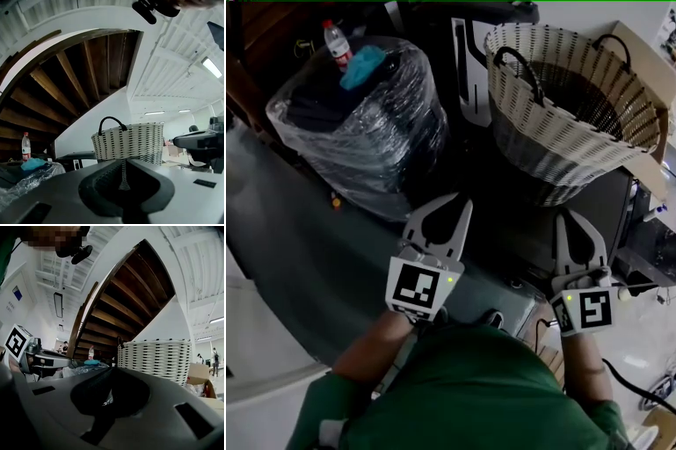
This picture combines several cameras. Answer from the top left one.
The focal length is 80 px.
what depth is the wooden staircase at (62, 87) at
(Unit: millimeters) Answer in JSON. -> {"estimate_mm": 790}
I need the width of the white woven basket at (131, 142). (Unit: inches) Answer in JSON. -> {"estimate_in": 5.4}
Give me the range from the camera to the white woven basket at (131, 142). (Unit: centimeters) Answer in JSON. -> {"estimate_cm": 29.9}
